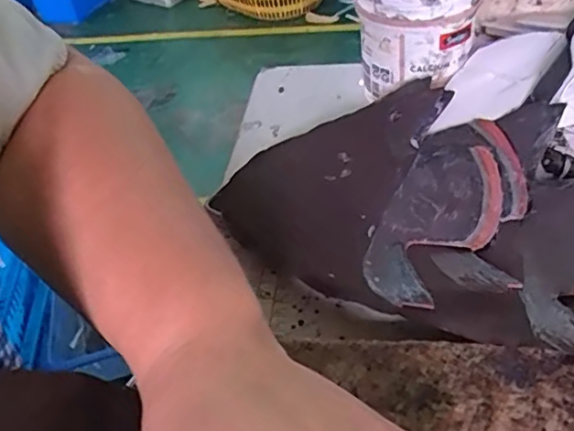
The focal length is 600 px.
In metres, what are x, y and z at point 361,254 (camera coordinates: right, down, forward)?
(0.042, 0.022, 0.338)

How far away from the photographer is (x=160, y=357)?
216 mm

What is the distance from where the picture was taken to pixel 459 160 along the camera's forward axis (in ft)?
1.250

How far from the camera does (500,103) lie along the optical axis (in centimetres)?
40.1

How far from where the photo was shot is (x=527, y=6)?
1.632 ft

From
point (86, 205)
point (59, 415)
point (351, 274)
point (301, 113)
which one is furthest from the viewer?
point (301, 113)

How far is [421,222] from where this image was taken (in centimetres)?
35.1

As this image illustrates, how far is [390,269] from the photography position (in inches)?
12.76

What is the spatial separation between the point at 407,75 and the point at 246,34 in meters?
2.007

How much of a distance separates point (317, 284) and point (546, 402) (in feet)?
0.415

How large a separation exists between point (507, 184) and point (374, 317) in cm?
12.4

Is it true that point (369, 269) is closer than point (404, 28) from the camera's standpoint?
Yes

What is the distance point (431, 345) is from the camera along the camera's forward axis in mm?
284

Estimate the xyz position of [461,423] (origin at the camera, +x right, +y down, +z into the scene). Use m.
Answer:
(0.075, 0.089, 0.253)

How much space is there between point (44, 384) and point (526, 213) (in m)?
0.272

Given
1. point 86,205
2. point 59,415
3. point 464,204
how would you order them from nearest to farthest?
point 59,415, point 86,205, point 464,204

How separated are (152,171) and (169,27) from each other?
7.959 feet

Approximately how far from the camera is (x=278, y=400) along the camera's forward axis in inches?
7.63

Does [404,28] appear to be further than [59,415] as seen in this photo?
Yes

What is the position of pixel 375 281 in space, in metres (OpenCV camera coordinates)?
(0.047, 0.035, 0.317)

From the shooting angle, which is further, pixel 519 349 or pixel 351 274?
pixel 351 274

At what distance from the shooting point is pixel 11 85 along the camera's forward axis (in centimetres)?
28.2
